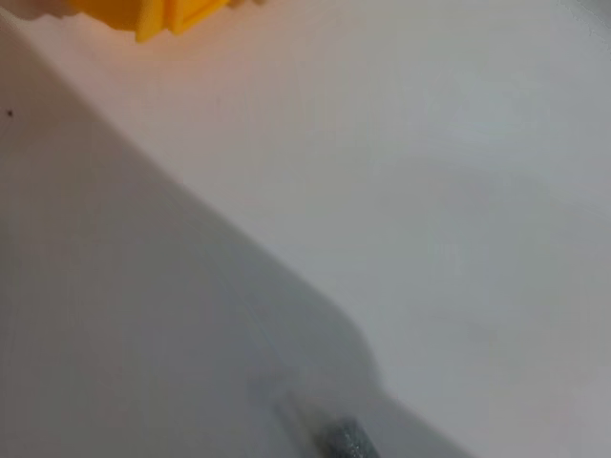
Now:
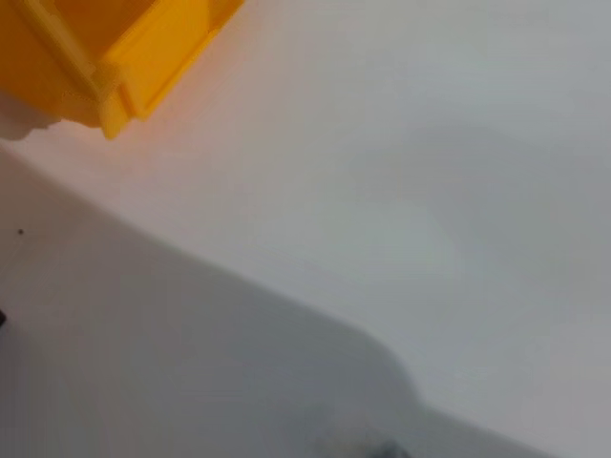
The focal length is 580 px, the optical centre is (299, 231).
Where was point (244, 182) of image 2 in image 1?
[253, 133]
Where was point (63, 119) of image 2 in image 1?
[82, 13]
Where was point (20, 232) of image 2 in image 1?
[9, 113]
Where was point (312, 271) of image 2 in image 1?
[302, 237]
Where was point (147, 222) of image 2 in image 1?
[146, 143]
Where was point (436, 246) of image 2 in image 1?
[423, 246]
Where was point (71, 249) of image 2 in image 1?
[60, 146]
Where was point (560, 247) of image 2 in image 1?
[532, 278]
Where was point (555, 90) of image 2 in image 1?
[553, 136]
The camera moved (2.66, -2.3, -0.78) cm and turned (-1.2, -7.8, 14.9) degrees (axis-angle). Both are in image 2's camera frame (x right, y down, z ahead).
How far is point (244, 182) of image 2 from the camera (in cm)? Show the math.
In image 1: (253, 133)
Lens distortion: small
Without the rotation = (253, 133) rotated by (1.2, 7.8, -14.9) degrees = (306, 126)
Disparity in x = 306 - 244 = 62 px
Pixels from centre = 306 - 299 = 7 px
Depth = (focal length × move right - pixels from centre × move ahead) / disparity = (580 × 2.66 - 7 × (-0.78)) / 62 = (1542.8 - (-5.46)) / 62 = 1548.26 / 62 = 25.0 cm
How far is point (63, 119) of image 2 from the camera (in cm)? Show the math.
In image 1: (82, 13)
Lens distortion: small
Without the rotation = (82, 13) rotated by (1.2, 7.8, -14.9) degrees = (119, 60)
Disparity in y = 60 - 119 = -59 px
Pixels from centre = 60 - 231 = -171 px
Depth = (focal length × move down - pixels from centre × move ahead) / disparity = (580 × (-2.3) - (-171) × (-0.78)) / (-59) = (-1334 - 133.38) / (-59) = -1467.38 / (-59) = 24.9 cm
